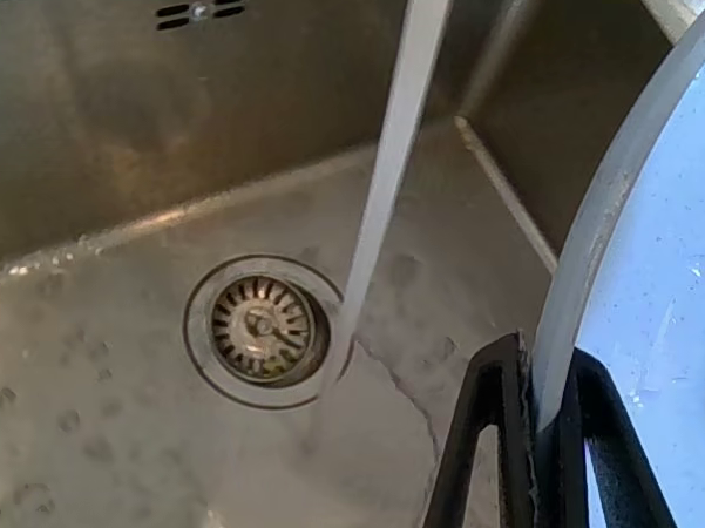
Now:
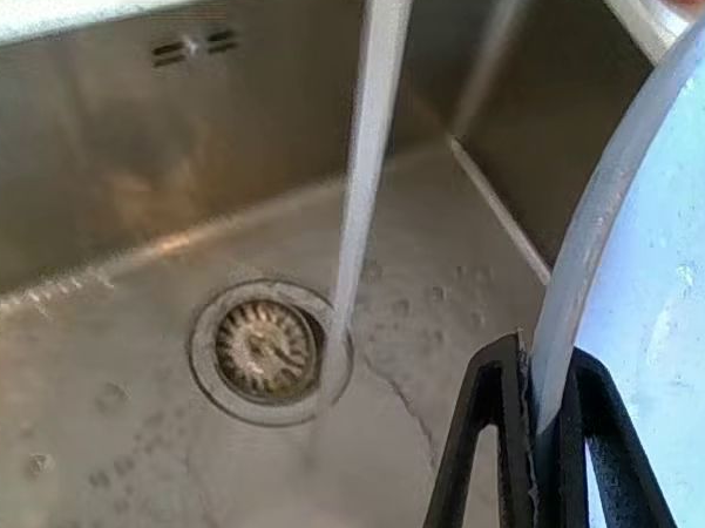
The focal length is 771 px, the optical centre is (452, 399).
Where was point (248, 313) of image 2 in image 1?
[245, 290]
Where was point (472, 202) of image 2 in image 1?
[477, 181]
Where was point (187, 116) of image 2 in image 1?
[189, 83]
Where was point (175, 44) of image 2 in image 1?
[180, 5]
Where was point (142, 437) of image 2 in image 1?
[135, 416]
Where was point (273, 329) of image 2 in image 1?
[272, 307]
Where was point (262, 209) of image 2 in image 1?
[261, 182]
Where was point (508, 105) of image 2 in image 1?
[520, 82]
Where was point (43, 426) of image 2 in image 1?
[32, 403]
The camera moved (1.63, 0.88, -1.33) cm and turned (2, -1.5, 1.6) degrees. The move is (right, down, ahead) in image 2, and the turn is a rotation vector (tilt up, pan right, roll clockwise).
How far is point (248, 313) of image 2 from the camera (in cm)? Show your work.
In image 1: (245, 290)
Lens distortion: small
Without the rotation = (245, 290) rotated by (-2, 1.5, -1.6) degrees = (265, 323)
Shift in x = 265 - 248 = 17 px
Pixels from centre = 265 - 452 = -187 px
Depth = (focal length * move right - pixels from centre * move ahead) / shift = (771 * 1.63 - (-187) * (-1.33)) / 17 = (1256.73 - 248.71) / 17 = 1008.02 / 17 = 59.3 cm
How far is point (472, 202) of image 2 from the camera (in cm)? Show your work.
In image 1: (477, 181)
Lens distortion: small
Without the rotation = (477, 181) rotated by (-2, 1.5, -1.6) degrees = (491, 209)
Shift in x = 491 - 472 = 19 px
Pixels from centre = 491 - 452 = 39 px
Depth = (focal length * move right - pixels from centre * move ahead) / shift = (771 * 1.63 - 39 * (-1.33)) / 19 = (1256.73 - (-51.87)) / 19 = 1308.6 / 19 = 68.9 cm
